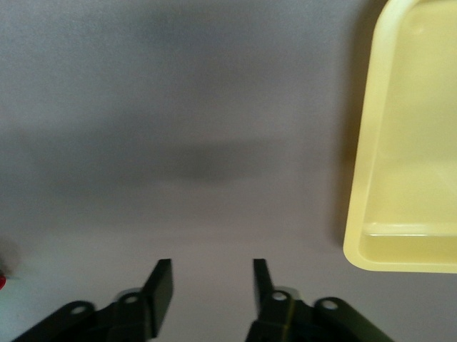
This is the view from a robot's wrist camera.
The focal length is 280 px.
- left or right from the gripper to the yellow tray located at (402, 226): Right
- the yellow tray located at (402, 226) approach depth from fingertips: 120 mm
